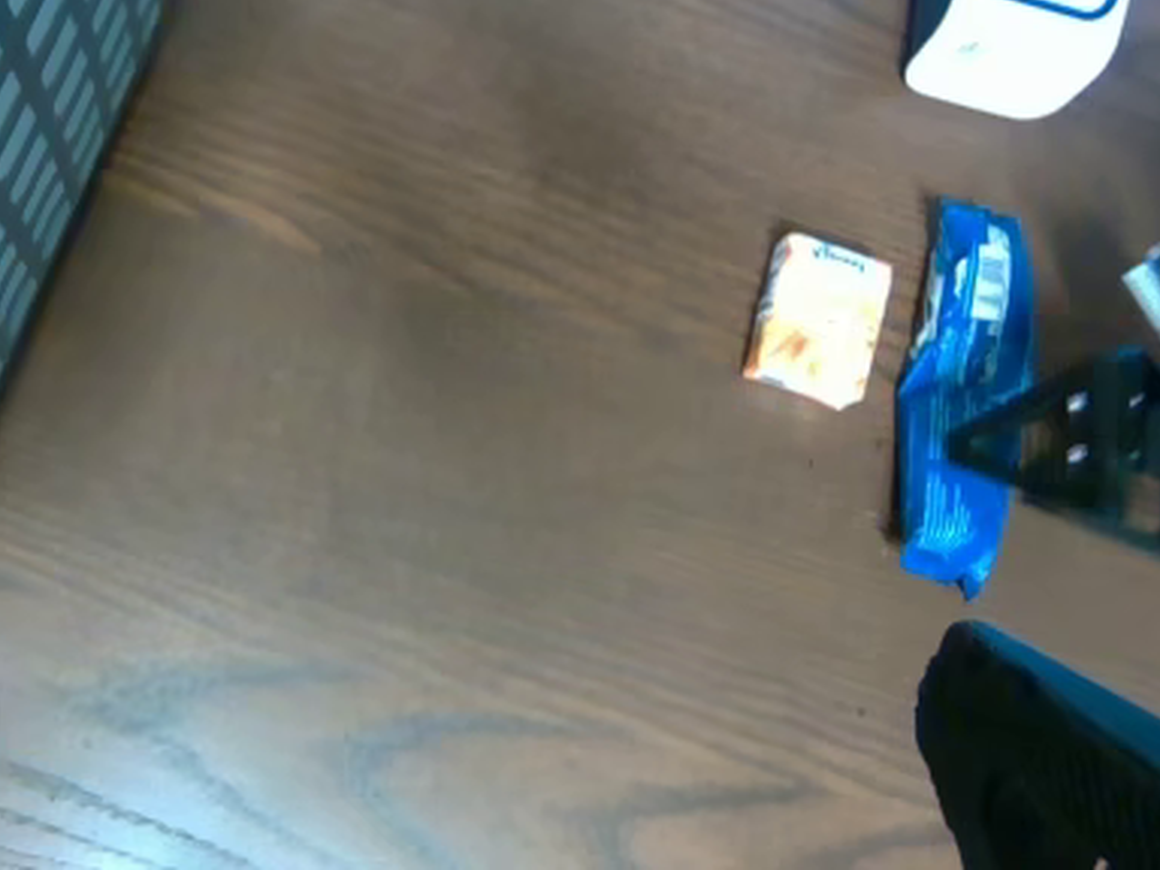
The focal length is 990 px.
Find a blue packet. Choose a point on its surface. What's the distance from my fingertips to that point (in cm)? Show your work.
Where the fingertips would meet: pixel (437, 674), depth ~ 9.5 cm
Blue packet: pixel (968, 373), depth ~ 47.1 cm
Ahead = object depth - fingertip depth = 47.1 - 9.5 = 37.6 cm
Right of the fingertips ~ 25.2 cm
Down from the fingertips ~ -1.2 cm
Distance = sqrt(ahead**2 + right**2 + down**2) = sqrt(37.6**2 + 25.2**2 + (-1.2)**2) = 45.3 cm
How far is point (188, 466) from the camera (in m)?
0.447
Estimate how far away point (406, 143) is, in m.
0.500
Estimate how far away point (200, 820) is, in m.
0.410
